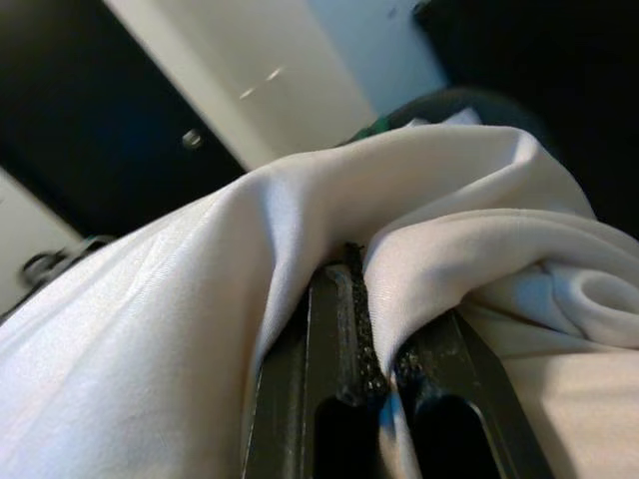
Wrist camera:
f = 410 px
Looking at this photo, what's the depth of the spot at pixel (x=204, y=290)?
Somewhere near 6.9 cm.
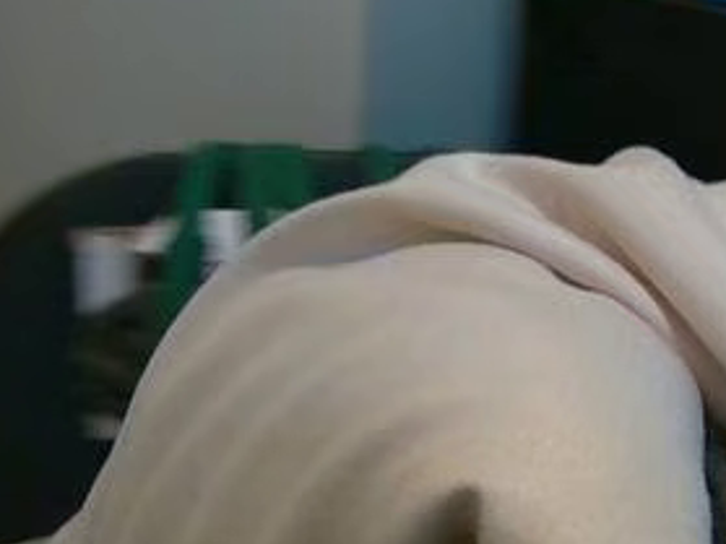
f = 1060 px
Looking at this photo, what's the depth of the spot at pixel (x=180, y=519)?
Somewhere near 10.2 cm.
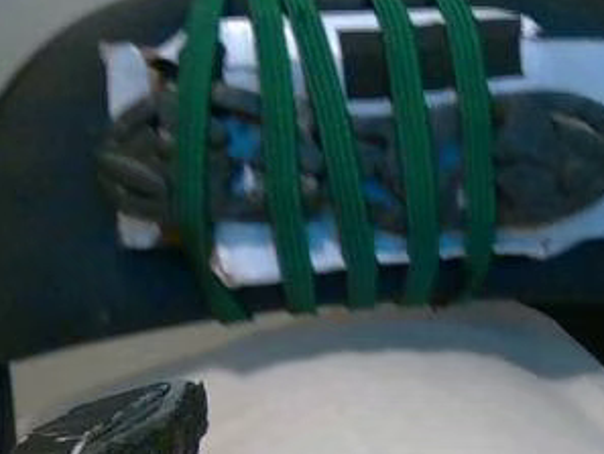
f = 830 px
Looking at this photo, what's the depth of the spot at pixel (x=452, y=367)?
Somewhere near 42.5 cm.
